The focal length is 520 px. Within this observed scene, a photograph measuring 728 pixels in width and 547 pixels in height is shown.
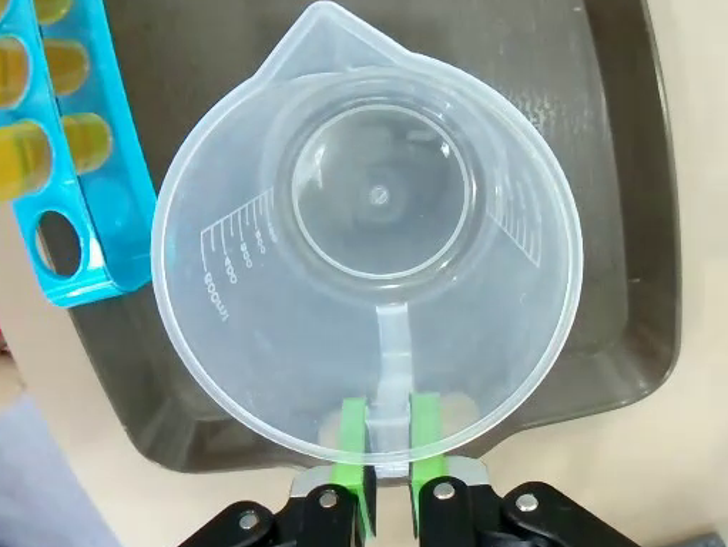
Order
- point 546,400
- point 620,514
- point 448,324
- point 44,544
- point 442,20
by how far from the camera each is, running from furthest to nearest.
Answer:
1. point 44,544
2. point 620,514
3. point 546,400
4. point 442,20
5. point 448,324

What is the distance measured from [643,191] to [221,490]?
11.51 inches

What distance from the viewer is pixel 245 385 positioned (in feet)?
0.397

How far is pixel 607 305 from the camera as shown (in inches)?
9.21

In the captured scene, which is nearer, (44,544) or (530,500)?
(530,500)

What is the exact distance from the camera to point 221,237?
5.38 inches

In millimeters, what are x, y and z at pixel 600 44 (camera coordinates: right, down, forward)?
(101, -98, 191)

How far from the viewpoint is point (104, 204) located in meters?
0.192

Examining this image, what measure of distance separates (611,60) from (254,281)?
17.0 centimetres

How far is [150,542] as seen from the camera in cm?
32.9

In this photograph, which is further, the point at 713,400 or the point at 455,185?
the point at 713,400

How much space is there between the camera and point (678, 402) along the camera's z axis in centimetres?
25.4

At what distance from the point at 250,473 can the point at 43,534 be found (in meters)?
2.247

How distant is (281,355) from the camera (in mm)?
143

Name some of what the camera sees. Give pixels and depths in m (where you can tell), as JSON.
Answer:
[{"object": "blue rack", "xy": [69, 225], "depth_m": 0.190}, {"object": "beaker", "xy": [371, 249]}]

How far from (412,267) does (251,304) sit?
0.297 feet

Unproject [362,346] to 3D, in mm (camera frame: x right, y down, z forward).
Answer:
(0, 24, 170)

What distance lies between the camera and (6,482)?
5.503 ft
